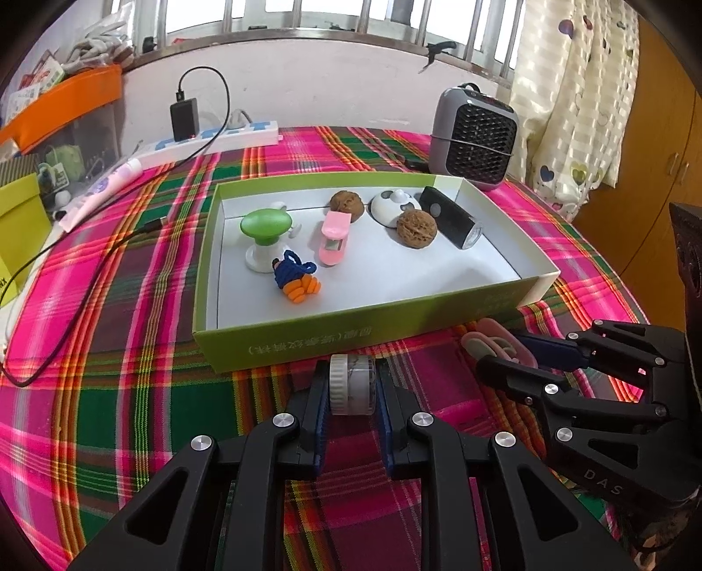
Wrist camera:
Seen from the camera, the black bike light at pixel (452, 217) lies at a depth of 8.3 in.
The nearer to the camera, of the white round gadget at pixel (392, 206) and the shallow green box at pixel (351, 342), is the shallow green box.
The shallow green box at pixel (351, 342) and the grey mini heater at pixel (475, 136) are 11.5 in apart.
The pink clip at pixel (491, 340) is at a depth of 5.3 in.
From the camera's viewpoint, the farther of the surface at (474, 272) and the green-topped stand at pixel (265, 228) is the surface at (474, 272).
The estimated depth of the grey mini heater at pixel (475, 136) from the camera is 10.1 in.
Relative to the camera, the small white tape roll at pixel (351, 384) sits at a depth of 4.0 in.
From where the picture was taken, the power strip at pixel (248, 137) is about 12.9 in away.
